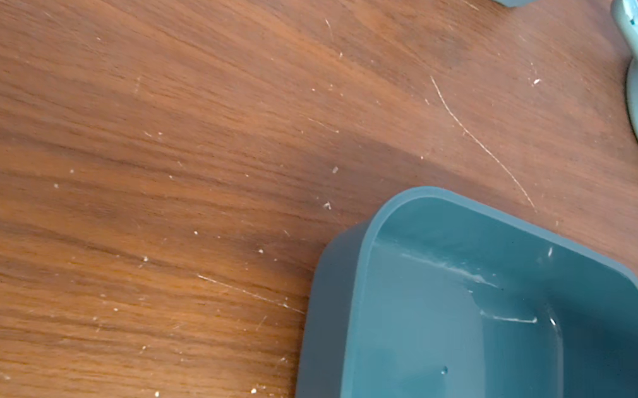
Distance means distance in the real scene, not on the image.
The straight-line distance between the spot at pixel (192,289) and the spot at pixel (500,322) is 23 cm.
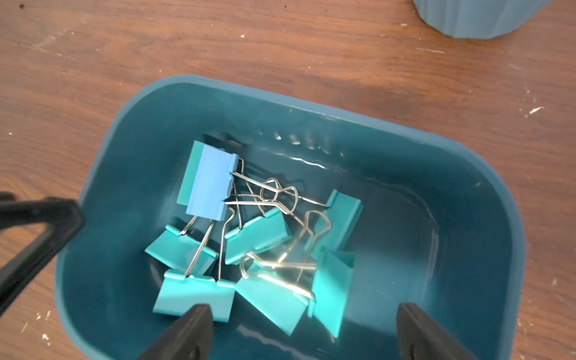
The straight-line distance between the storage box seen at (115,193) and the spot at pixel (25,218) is 6 cm.
